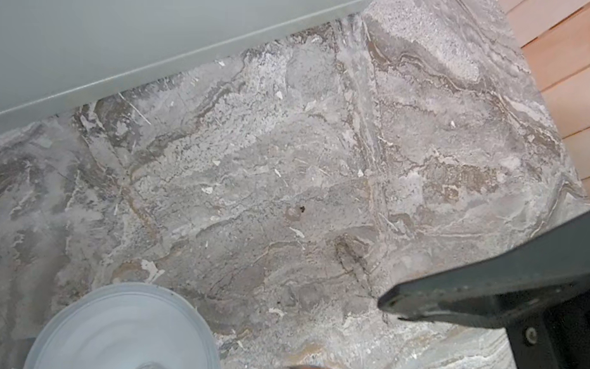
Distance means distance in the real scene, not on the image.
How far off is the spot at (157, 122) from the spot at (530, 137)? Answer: ~43.2 centimeters.
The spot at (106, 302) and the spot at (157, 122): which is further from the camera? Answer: The spot at (157, 122).
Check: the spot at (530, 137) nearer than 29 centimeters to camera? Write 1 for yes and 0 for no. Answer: 0
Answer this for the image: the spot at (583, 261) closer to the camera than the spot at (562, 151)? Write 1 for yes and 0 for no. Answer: 1
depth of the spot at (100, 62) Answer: ~22.8 centimeters.
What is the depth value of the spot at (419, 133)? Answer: ~40.1 centimeters.
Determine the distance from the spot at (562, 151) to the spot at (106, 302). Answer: ~55.7 centimeters.
